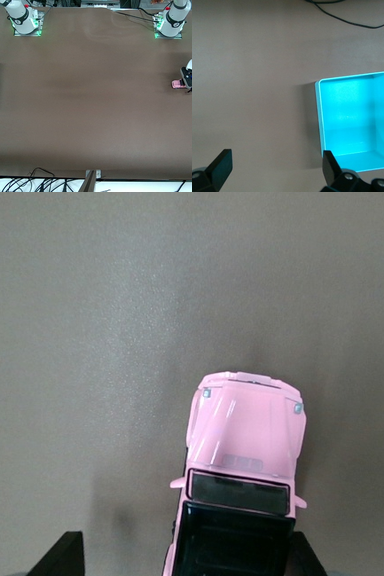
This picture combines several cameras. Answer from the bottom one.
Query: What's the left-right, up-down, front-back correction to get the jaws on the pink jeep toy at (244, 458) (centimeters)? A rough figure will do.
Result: right: 3, up: 4, back: 2
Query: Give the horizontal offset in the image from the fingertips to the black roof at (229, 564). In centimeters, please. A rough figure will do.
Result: right: 2
